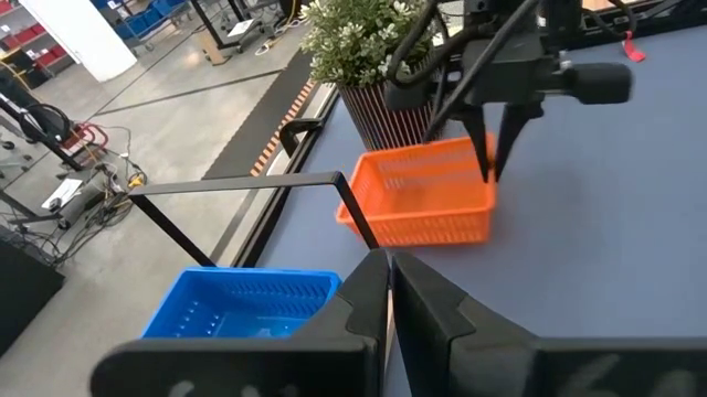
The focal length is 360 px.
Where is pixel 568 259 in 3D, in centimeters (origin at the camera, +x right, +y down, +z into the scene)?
(19.6, 5.4, 32.9)

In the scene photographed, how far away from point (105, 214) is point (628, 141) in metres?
2.703

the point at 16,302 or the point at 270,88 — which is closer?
the point at 16,302

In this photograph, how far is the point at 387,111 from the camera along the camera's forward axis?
438mm

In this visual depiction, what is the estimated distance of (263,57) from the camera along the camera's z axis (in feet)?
10.853

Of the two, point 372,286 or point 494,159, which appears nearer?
point 372,286

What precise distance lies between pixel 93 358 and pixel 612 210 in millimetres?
1887

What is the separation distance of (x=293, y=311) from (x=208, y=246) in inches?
62.21

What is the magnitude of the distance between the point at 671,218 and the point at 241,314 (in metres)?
0.411

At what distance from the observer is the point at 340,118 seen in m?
0.629

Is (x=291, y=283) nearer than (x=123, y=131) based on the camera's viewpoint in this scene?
Yes

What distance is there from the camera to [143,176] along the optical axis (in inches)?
96.37

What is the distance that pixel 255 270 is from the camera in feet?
0.983

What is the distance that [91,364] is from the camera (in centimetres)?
147.0

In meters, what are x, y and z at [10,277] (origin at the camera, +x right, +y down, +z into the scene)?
(-1.729, 0.380, 1.769)

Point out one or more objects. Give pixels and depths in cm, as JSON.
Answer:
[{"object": "blue basket", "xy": [238, 309], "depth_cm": 34.5}]

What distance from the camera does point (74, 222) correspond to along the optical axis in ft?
7.727

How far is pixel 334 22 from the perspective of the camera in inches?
15.22
